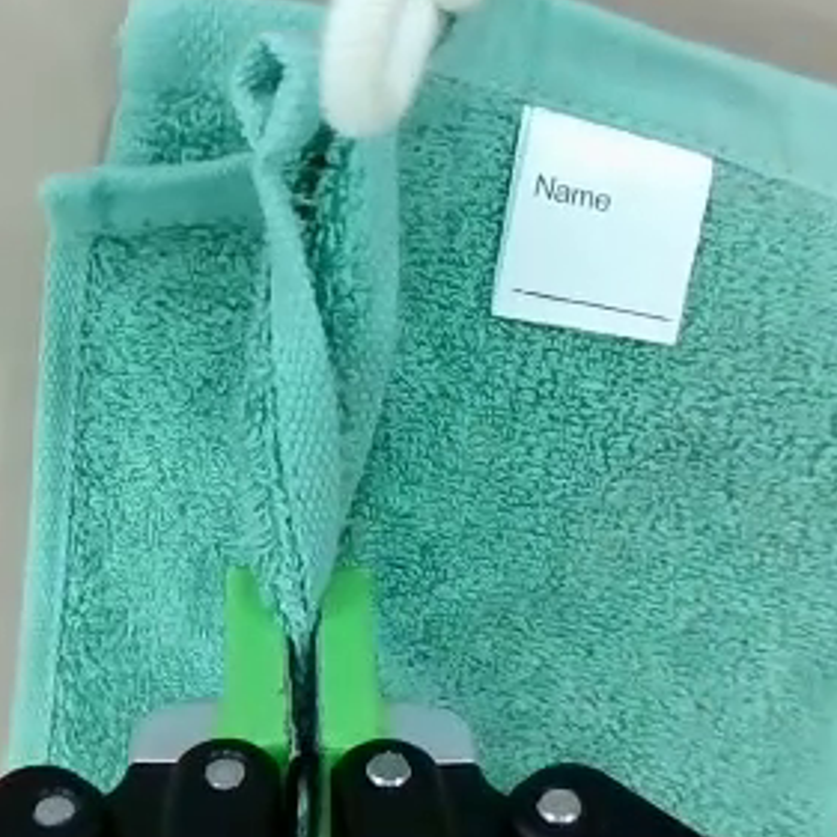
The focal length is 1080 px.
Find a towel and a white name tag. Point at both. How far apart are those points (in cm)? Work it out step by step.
Towel: at (659, 498), depth ≈ 16.4 cm
White name tag: at (606, 224), depth ≈ 16.5 cm
Gap in the image plane ≈ 4.5 cm
Depth gap = 16.5 - 16.4 = 0.1 cm
Straight-line distance = sqrt(gap in the image plane^2 + depth gap^2) = sqrt(4.5^2 + 0.1^2) = 4.5 cm
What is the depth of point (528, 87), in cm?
16.4
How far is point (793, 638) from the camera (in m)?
0.168
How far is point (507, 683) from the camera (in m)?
0.170
